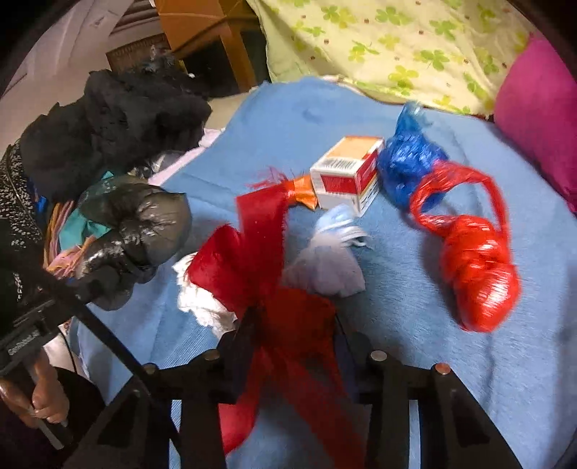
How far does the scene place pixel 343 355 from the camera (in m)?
0.085

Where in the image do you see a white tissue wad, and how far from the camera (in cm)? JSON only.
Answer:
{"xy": [324, 263], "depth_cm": 14.7}

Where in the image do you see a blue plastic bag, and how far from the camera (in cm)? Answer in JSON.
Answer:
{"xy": [407, 162], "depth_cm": 15.2}

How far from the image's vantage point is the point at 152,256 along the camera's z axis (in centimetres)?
11.7

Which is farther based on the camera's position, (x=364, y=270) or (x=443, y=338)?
(x=364, y=270)

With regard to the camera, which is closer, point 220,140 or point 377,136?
point 377,136

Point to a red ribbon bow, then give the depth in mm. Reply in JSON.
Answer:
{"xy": [267, 274], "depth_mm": 120}

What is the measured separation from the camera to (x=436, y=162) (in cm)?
14.2

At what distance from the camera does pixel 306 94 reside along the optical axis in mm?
439

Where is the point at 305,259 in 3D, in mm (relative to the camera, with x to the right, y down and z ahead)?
(9, 4, 149)

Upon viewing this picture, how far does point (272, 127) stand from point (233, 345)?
0.454 metres

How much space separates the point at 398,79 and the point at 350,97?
256 millimetres

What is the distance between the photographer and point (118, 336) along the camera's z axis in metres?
0.164

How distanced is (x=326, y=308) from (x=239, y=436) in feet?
0.313

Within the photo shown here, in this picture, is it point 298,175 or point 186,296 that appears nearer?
point 186,296

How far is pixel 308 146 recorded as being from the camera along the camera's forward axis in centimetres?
31.0

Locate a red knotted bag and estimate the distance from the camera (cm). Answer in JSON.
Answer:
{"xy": [475, 271], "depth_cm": 9.2}

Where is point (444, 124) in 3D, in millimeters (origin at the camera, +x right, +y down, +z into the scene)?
(303, -257, 303)

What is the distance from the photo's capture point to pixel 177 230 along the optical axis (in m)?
0.123

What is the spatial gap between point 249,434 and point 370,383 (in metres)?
0.087

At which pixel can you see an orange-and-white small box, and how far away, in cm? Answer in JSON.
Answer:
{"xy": [346, 177], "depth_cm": 16.4}

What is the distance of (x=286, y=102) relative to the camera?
44.7 centimetres
